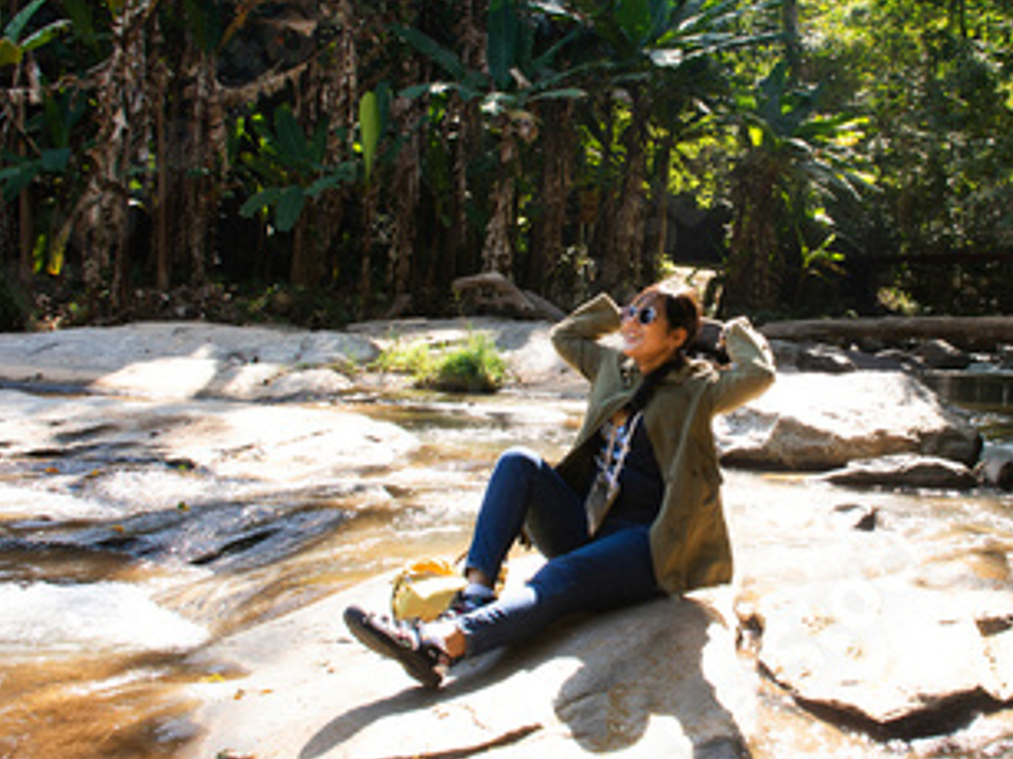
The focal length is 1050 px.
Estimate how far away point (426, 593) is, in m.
2.654
